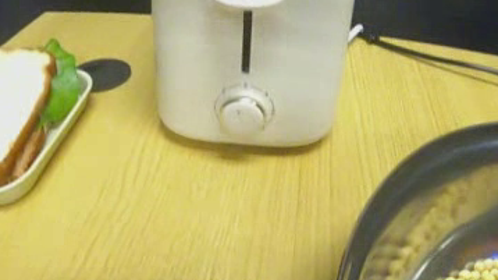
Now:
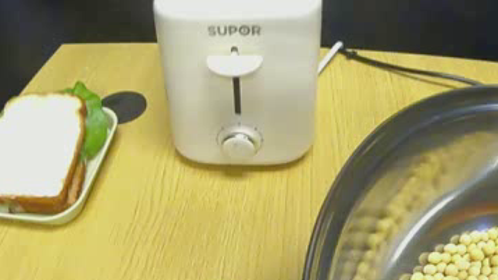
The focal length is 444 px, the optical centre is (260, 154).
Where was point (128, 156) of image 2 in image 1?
[100, 128]
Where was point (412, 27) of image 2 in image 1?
[440, 16]
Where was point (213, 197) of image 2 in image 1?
[203, 183]
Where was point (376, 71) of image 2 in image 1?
[401, 59]
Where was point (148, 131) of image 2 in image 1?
[128, 101]
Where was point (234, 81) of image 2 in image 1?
[245, 24]
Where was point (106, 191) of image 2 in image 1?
[66, 167]
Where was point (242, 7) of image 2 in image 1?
out of view
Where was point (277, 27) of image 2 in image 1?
out of view
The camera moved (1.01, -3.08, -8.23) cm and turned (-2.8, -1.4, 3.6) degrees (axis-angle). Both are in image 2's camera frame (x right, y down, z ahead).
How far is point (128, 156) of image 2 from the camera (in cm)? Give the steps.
Match in image 1: (100, 128)
Lens distortion: too large to triangulate
Estimated depth ≈ 38.4 cm
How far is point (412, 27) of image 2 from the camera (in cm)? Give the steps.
Match in image 1: (440, 16)
Lens distortion: too large to triangulate
Estimated depth ≈ 60.3 cm
